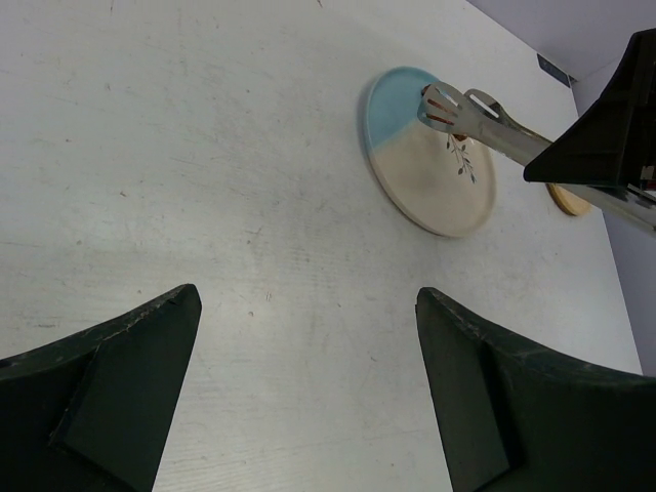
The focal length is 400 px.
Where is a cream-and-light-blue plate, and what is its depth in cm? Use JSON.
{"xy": [438, 178], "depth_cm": 45.5}
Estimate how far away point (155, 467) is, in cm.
11.3
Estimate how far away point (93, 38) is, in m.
0.289
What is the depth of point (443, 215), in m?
0.444
